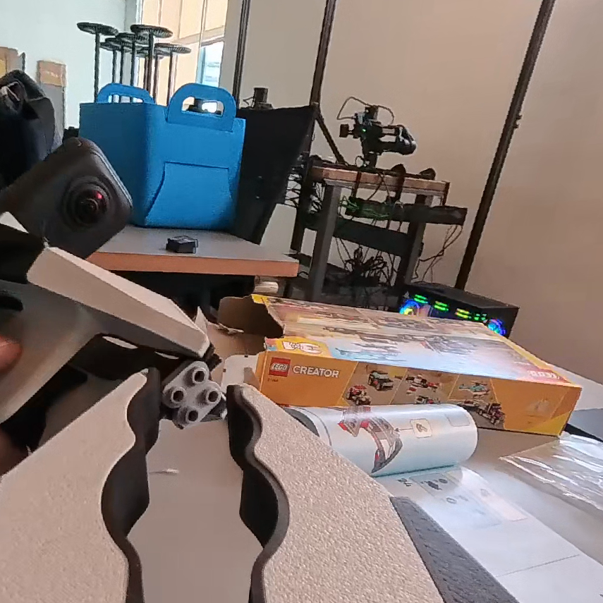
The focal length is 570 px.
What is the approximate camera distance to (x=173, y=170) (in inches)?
56.12

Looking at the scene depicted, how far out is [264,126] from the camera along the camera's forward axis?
5.265 ft

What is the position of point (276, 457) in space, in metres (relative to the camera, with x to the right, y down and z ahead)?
(-0.005, 0.029, 0.102)

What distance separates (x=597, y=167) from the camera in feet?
9.86

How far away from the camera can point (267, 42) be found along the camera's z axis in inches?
205.42

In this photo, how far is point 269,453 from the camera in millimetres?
103

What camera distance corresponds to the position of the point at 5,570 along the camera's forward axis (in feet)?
0.22

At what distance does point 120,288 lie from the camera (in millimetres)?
161

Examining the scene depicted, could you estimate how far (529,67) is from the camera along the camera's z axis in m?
3.01

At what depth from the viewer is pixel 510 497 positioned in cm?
38.5
